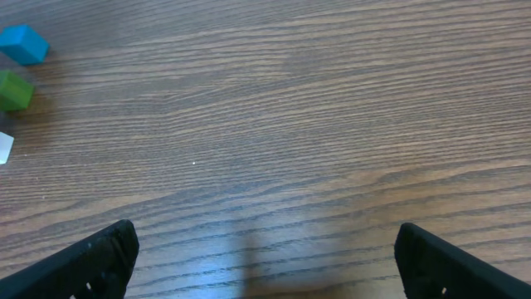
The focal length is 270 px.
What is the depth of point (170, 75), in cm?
25.5
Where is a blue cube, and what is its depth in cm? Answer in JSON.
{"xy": [21, 43], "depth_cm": 27.2}
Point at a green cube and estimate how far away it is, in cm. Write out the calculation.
Location: (12, 90)
Edge pixels: (17, 75), (17, 110)
Span in the image = 110 - 75 = 35 px
Real span: about 3.3 cm
Distance from the camera = focal length * real span / span in the image = 270 * 3.3 / 35 = 25.5 cm
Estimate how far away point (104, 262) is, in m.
0.081
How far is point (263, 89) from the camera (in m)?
0.234
